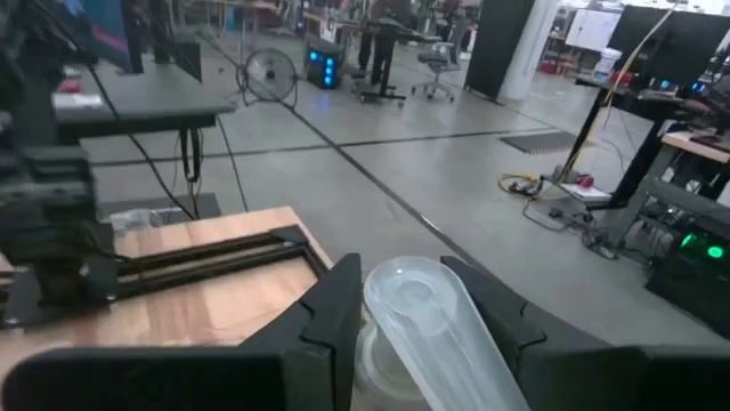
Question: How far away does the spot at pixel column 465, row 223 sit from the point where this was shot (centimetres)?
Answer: About 276 cm from the camera.

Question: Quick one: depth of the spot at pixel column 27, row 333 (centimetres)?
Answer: 50 cm or so.

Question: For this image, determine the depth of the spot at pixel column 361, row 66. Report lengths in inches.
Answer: I'd say 215 in.

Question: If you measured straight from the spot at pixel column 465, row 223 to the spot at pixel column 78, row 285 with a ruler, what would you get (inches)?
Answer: I get 99 in.

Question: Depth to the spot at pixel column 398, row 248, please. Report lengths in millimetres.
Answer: Somewhere near 2371 mm.

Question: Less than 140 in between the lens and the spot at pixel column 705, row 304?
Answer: yep

